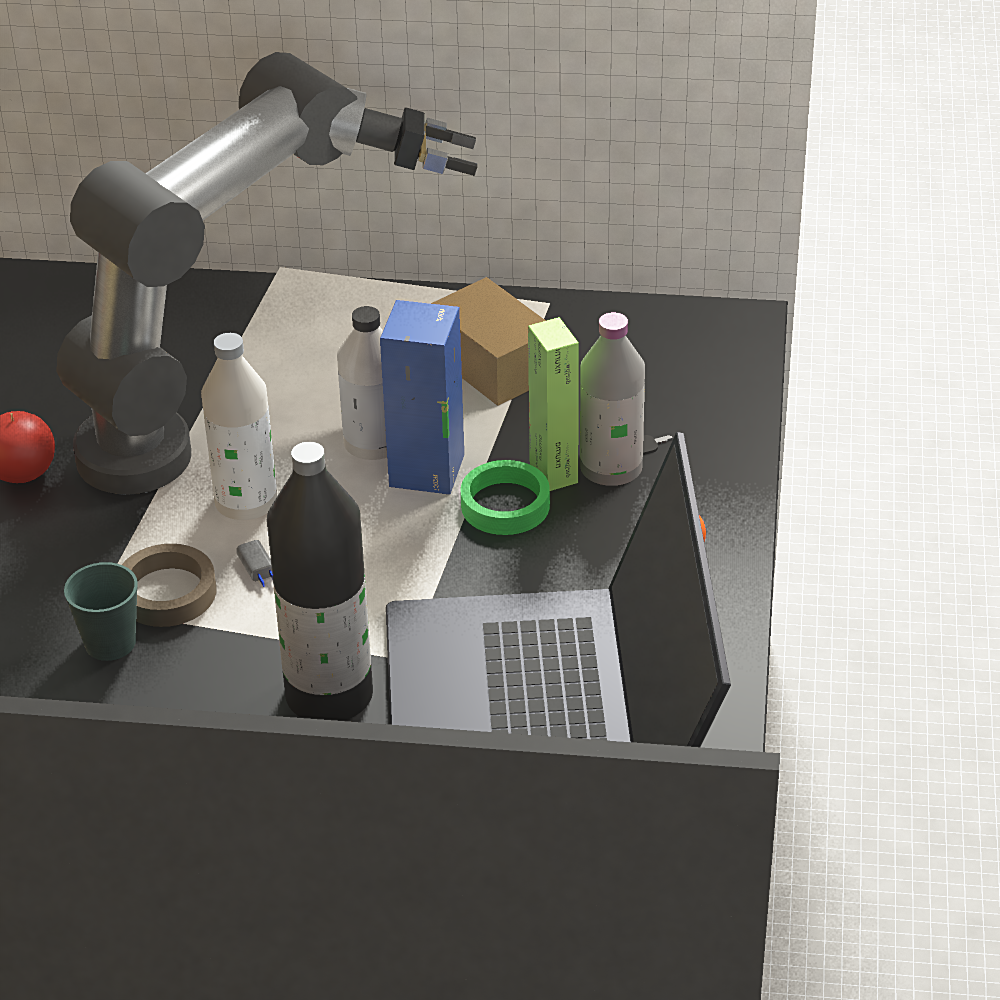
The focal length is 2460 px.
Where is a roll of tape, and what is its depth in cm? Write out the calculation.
Position in the image: (508, 518)
Edges: (461, 497), (549, 497)
Size in pixels = 549 - 461 = 88 px
Physical size ≈ 9.5 cm
Distance = focal length × physical size / size in pixels = 2460 × 9.5 / 88 = 265.6 cm
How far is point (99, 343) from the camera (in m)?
2.615
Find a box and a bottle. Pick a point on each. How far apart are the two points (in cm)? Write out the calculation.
Box: at (423, 396), depth ≈ 260.7 cm
Bottle: at (238, 434), depth ≈ 258.7 cm
Gap across the image ≈ 19.8 cm
Depth gap = 260.7 - 258.7 = 2.0 cm
Straight-line distance = √(gap across the image² + depth gap²) = √(19.8² + 2.0²) = 19.9 cm
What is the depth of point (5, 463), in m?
2.673
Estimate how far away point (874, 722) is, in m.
3.370
